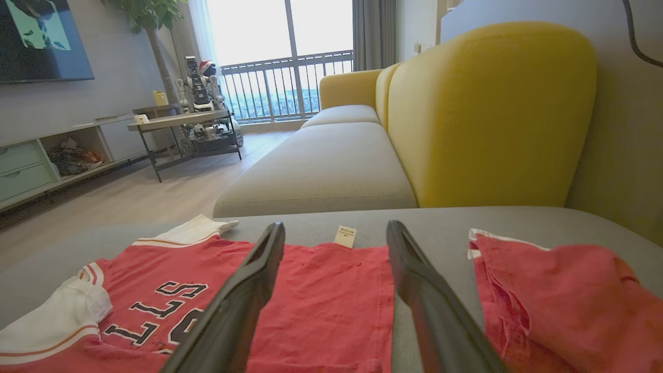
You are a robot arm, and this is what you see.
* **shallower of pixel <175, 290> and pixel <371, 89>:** pixel <175, 290>
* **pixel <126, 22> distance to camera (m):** 2.66
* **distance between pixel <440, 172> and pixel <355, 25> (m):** 3.49
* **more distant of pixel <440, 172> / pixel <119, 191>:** pixel <119, 191>
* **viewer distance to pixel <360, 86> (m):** 2.67
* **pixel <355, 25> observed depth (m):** 3.24
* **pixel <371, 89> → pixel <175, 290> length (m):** 2.75
